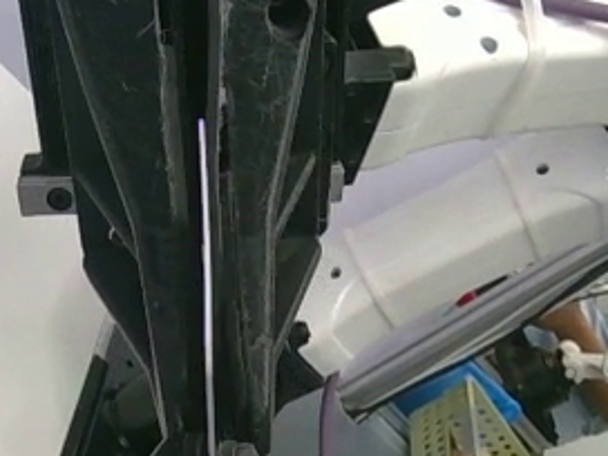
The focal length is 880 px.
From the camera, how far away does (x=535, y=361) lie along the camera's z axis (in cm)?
159.5

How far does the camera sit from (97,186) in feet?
0.635

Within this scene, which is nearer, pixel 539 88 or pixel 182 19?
pixel 182 19

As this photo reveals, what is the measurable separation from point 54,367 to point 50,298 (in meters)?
0.057

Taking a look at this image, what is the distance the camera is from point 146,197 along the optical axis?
0.511 feet

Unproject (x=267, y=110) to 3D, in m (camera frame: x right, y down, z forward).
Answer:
(-0.007, -0.021, 0.162)

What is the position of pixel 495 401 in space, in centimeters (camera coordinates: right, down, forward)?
(23.1, 21.1, 106.0)

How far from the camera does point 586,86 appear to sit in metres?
0.381

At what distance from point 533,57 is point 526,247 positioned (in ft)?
0.449

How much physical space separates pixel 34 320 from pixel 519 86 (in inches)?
13.18

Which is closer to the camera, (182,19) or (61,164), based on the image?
(182,19)

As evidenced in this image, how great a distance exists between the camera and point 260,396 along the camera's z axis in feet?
0.489

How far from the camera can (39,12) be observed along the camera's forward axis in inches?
7.54

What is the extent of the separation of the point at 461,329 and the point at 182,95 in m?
0.769

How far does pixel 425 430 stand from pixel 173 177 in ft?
2.737

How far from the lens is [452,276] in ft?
1.558

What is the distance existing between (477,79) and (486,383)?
2.471 feet

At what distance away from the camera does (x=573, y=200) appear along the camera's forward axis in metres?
0.460

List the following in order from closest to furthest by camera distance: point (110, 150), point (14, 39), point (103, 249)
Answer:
point (110, 150)
point (103, 249)
point (14, 39)

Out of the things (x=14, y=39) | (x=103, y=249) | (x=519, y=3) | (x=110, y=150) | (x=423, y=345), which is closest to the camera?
(x=110, y=150)

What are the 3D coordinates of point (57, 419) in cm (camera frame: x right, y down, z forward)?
(-14.9, 11.5, 51.0)

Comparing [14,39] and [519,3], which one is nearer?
[519,3]

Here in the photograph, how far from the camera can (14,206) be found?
23.88 inches
